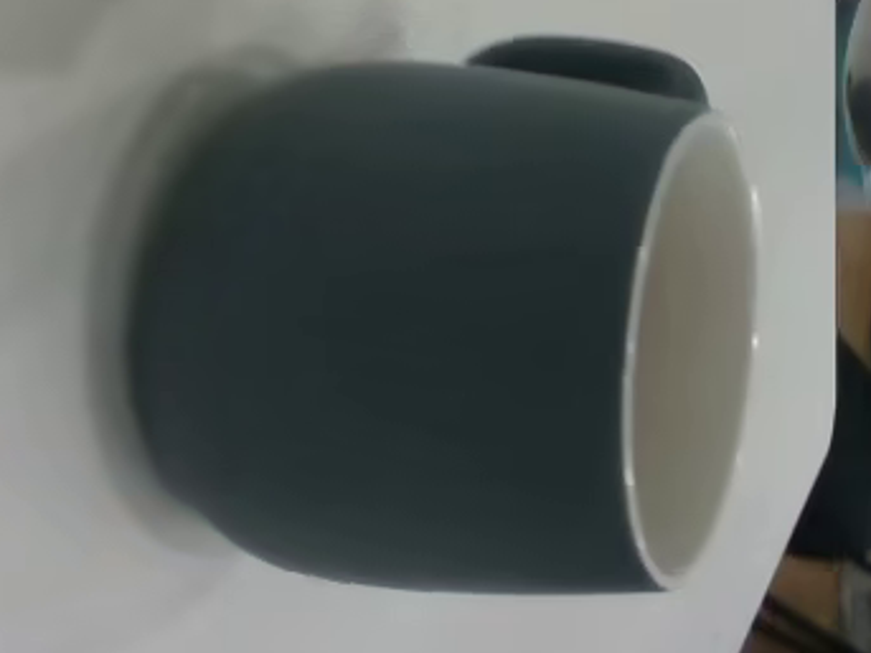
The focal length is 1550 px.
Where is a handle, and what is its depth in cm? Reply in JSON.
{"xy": [544, 54], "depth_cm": 30.9}
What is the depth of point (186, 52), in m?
0.276
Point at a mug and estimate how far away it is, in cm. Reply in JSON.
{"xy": [443, 301], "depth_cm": 23.7}
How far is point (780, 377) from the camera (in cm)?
75.6
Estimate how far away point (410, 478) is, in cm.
24.2
